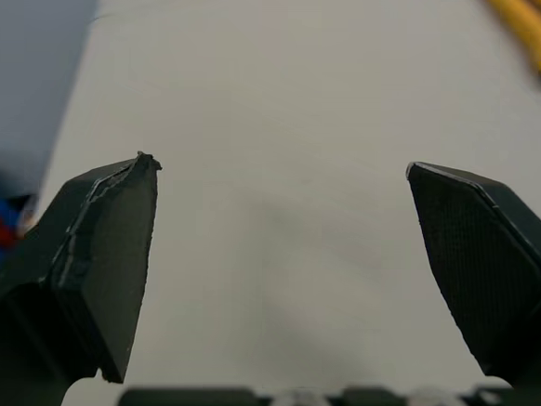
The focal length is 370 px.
Between the point at <520, 229> and the point at <417, 182>, the lens is nearest to the point at <520, 229>.
Between the point at <36, 225> and the point at <150, 218>, the lens is nearest to the point at <36, 225>.
The point at <417, 182> and the point at <520, 229> are 3.6 cm apart.
The depth of the point at <137, 182> is 8.0 cm.
From the viewpoint of this photo, the point at <105, 358> is 6.3 cm away.
